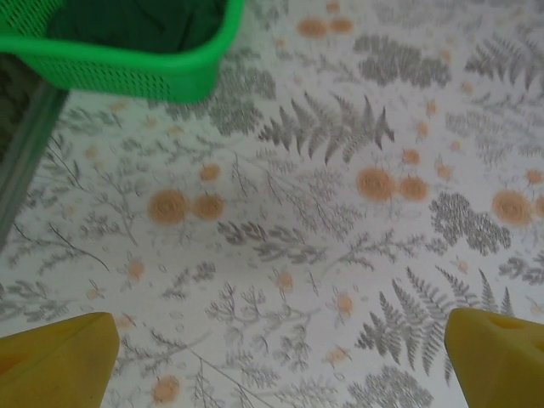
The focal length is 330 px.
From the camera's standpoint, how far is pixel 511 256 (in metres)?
0.326

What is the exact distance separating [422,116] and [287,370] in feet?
1.032

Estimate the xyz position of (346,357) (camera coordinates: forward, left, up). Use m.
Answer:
(0.284, -0.062, -0.132)

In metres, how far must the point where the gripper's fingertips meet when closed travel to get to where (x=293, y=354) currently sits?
0.212

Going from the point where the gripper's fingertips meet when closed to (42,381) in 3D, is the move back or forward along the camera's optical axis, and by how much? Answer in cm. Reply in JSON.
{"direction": "back", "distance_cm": 2.8}

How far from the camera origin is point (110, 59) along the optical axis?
0.282 metres

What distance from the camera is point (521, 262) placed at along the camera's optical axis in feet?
1.064

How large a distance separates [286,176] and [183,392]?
8.63 inches

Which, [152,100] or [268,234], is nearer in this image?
[268,234]

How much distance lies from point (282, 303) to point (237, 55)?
30.4 cm

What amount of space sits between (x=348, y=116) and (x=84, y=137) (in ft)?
0.970

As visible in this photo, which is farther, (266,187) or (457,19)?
(457,19)

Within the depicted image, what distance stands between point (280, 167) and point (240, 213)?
0.067 metres

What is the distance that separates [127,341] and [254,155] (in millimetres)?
214

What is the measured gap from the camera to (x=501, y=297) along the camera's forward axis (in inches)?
12.20

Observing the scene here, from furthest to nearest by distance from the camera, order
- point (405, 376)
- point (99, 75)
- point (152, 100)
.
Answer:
1. point (152, 100)
2. point (99, 75)
3. point (405, 376)

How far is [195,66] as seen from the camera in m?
0.287

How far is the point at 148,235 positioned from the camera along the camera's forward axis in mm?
319

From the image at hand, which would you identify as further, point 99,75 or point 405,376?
point 99,75

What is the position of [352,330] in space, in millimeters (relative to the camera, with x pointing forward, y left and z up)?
(293, -69, -112)

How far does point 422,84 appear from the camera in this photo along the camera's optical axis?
16.13 inches

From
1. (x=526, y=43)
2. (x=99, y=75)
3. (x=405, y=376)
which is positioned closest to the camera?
(x=405, y=376)

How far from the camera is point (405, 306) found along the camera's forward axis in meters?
0.303

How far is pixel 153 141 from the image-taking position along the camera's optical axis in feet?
1.181

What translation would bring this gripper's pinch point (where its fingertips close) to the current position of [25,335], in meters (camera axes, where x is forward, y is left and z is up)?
(-0.018, 0.060, 0.004)

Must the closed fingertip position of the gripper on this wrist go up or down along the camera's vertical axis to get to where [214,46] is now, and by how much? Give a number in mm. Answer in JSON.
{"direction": "up", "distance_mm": 174}

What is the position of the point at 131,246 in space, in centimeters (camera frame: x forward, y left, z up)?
(31.4, 13.7, -4.0)
